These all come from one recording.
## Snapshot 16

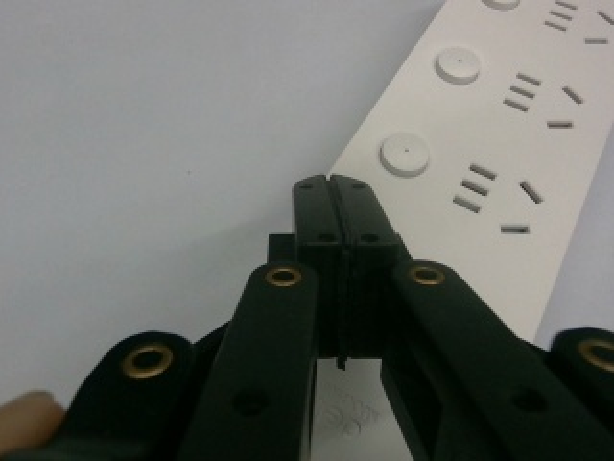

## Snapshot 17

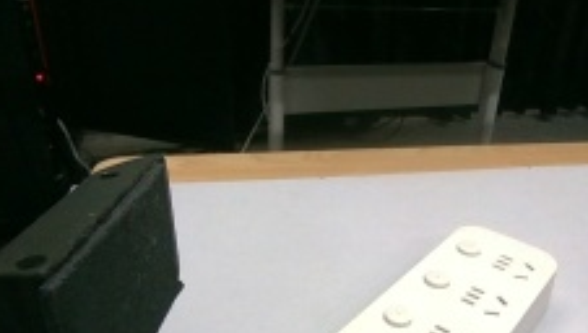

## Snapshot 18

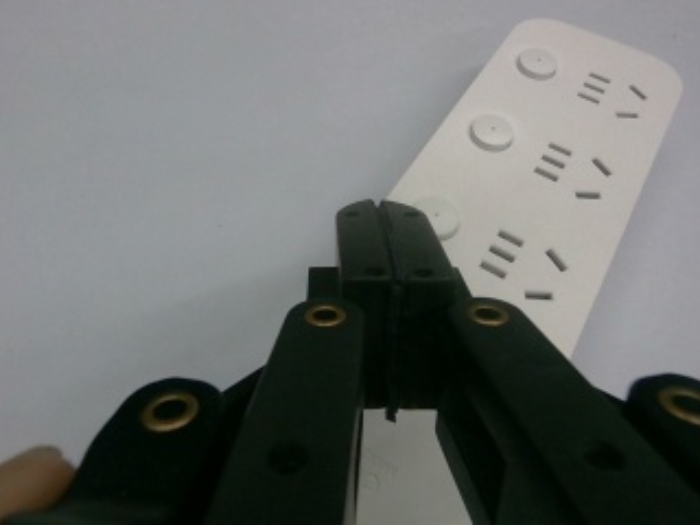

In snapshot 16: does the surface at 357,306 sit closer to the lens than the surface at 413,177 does yes
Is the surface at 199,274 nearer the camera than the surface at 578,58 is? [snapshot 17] yes
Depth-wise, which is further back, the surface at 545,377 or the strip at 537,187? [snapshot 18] strip at 537,187
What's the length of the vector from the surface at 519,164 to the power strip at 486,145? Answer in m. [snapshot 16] 0.011
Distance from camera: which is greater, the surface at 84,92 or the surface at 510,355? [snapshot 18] surface at 84,92
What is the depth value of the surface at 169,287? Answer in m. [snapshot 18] 0.169
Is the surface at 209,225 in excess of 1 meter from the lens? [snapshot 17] no
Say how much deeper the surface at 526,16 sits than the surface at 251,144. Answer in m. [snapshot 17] 0.383
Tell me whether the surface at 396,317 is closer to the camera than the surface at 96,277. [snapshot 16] yes
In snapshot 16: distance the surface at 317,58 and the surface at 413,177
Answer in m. 0.096
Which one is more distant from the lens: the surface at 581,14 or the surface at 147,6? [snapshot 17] surface at 581,14
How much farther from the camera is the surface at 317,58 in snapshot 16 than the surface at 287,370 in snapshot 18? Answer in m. 0.125
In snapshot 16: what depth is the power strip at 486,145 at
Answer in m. 0.130
